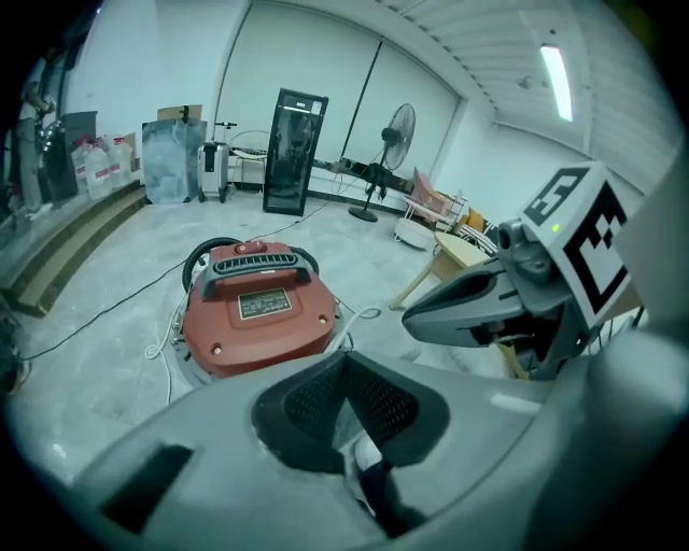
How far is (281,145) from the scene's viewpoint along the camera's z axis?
1077 mm

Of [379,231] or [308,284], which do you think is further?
[379,231]

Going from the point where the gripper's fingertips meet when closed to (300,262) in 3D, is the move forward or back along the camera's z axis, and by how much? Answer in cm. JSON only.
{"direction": "forward", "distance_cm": 10.4}

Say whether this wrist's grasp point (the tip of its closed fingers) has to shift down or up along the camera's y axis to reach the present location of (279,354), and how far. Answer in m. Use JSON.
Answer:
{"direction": "down", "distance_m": 0.028}

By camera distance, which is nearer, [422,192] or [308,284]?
[308,284]

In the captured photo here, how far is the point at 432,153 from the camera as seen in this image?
7.778 feet

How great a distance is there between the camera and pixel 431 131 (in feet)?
6.858

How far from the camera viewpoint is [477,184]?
2588 mm

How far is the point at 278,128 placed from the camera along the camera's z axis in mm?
977

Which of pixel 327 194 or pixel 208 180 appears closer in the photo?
pixel 208 180

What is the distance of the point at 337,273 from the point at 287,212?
89.7 cm

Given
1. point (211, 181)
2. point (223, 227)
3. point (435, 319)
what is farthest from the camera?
point (211, 181)

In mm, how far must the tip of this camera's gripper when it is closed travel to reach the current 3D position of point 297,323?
89

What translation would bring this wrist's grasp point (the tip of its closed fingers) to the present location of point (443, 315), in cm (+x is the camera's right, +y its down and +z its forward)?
(7.2, -1.7, 0.7)

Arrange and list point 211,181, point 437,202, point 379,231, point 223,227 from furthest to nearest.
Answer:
point 437,202 > point 379,231 > point 211,181 > point 223,227

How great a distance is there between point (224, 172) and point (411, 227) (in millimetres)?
2055

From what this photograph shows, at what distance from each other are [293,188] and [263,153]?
3.510 ft

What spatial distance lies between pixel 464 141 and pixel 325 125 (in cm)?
256.0

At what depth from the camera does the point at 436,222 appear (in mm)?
2758

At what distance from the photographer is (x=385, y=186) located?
241.0 cm

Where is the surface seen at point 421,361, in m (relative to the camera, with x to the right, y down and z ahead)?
(0.378, 0.440, 0.683)

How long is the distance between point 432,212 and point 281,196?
1404 millimetres

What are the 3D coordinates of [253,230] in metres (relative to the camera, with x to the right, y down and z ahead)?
(-0.671, -0.297, 1.104)

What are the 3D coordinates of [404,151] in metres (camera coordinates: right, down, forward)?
(0.735, -1.447, 1.637)

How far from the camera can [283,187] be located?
4.330ft

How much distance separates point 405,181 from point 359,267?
97.56 inches

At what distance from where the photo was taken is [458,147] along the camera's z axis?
2.183 m
